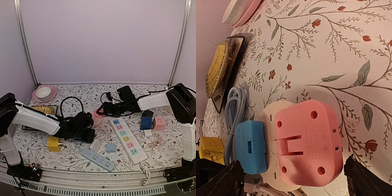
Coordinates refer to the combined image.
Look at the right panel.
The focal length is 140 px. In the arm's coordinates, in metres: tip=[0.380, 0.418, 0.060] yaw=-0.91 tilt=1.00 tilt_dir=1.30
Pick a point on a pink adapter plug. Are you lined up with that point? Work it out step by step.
Pink adapter plug: pixel (310, 143)
Where the gripper would land, going straight down: (300, 166)
Error right in the picture ~ 0.010 m
Error up in the picture ~ 0.019 m
Picture right, in the arm's axes = (cos(yaw), sin(yaw)) = (cos(-0.91), sin(-0.91)) = (0.614, -0.790)
Picture up, in the arm's axes = (-sin(yaw), cos(yaw)) = (0.790, 0.614)
Move = error right * picture right + error up * picture up = 0.010 * (0.614, -0.790) + 0.019 * (0.790, 0.614) = (0.021, 0.004) m
Goal = tip + move = (0.380, 0.418) + (0.021, 0.004) = (0.401, 0.422) m
Distance to move = sqrt(0.021**2 + 0.004**2) = 0.021 m
Lined up (within 0.02 m)? 0.021 >= 0.02, so no
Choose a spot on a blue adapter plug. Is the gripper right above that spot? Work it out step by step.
Blue adapter plug: pixel (251, 145)
Where the gripper would land, going straight down: (300, 166)
Error right in the picture ~ -0.072 m
Error up in the picture ~ 0.015 m
Picture right, in the arm's axes = (cos(yaw), sin(yaw)) = (cos(-0.91), sin(-0.91)) = (0.614, -0.790)
Picture up, in the arm's axes = (-sin(yaw), cos(yaw)) = (0.790, 0.614)
Move = error right * picture right + error up * picture up = -0.072 * (0.614, -0.790) + 0.015 * (0.790, 0.614) = (-0.032, 0.066) m
Goal = tip + move = (0.380, 0.418) + (-0.032, 0.066) = (0.348, 0.484) m
Distance to move = sqrt((-0.032)**2 + 0.066**2) = 0.073 m
Lined up (within 0.02 m)? 0.073 >= 0.02, so no
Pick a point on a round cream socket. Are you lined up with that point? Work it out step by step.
Round cream socket: pixel (267, 118)
Where the gripper would land, going straight down: (300, 166)
Error right in the picture ~ -0.059 m
Error up in the picture ~ 0.047 m
Picture right, in the arm's axes = (cos(yaw), sin(yaw)) = (cos(-0.91), sin(-0.91)) = (0.614, -0.790)
Picture up, in the arm's axes = (-sin(yaw), cos(yaw)) = (0.790, 0.614)
Move = error right * picture right + error up * picture up = -0.059 * (0.614, -0.790) + 0.047 * (0.790, 0.614) = (0.001, 0.075) m
Goal = tip + move = (0.380, 0.418) + (0.001, 0.075) = (0.381, 0.493) m
Distance to move = sqrt(0.001**2 + 0.075**2) = 0.075 m
Lined up (within 0.02 m)? 0.075 >= 0.02, so no
